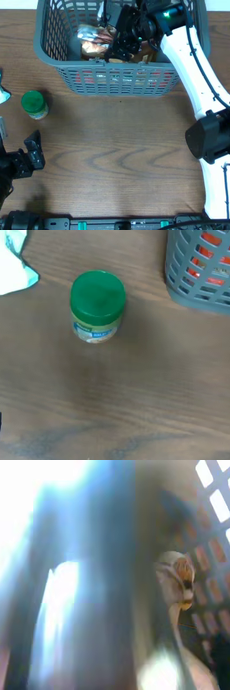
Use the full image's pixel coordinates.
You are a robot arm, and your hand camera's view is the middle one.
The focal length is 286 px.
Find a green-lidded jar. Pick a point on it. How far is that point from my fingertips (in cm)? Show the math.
Where the fingertips would meet: pixel (136, 413), depth ~ 9.5 cm
Green-lidded jar: pixel (97, 305), depth ~ 33.1 cm
Forward = object depth - fingertip depth = 33.1 - 9.5 = 23.6 cm
Right of the fingertips ~ -4.7 cm
Down from the fingertips ~ -4.2 cm
Distance = sqrt(forward**2 + right**2 + down**2) = sqrt(23.6**2 + (-4.7)**2 + (-4.2)**2) = 24.4 cm
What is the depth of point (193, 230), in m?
0.306
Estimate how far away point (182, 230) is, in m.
0.330
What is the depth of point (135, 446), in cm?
34.3
